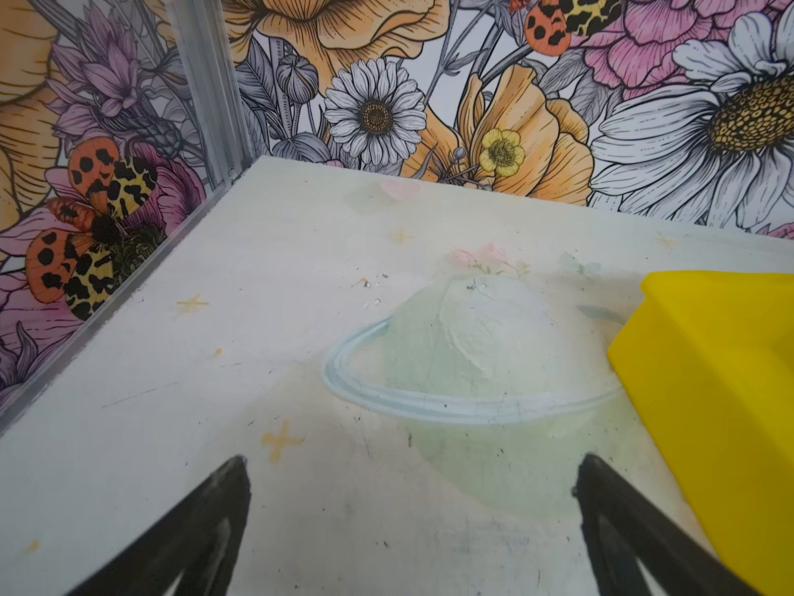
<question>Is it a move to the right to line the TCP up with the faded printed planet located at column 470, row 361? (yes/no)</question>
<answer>yes</answer>
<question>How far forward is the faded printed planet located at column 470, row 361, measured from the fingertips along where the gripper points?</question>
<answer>For the fingertips to be even with the faded printed planet located at column 470, row 361, the arm must advance 149 mm.</answer>
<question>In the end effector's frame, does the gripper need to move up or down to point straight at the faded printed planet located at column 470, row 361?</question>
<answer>In the tool frame, pointing straight at the faded printed planet located at column 470, row 361 requires the gripper to move down.</answer>
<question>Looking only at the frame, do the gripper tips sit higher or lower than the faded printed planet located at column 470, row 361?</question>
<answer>In the frame, the gripper tips appear lower than the faded printed planet located at column 470, row 361.</answer>
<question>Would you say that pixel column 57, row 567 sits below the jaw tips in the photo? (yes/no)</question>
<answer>Yes.</answer>
